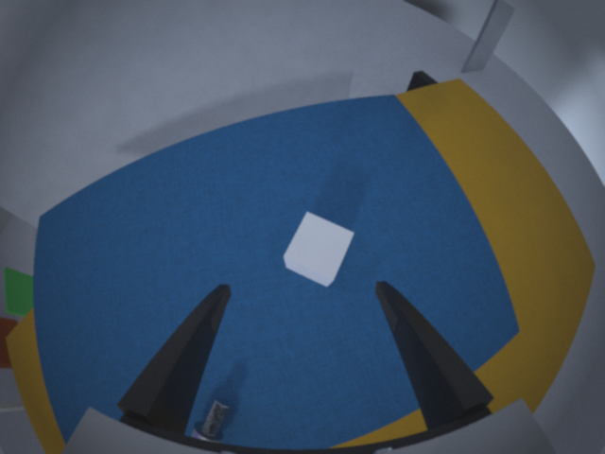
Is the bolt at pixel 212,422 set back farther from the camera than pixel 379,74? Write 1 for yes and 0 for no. 0
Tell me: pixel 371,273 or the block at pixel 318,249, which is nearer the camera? the block at pixel 318,249
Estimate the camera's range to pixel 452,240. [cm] 23.9 centimeters
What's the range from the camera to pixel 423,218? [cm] 24.9 centimeters
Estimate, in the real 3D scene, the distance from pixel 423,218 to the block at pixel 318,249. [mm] 144 millimeters
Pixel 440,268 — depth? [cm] 22.7 centimeters
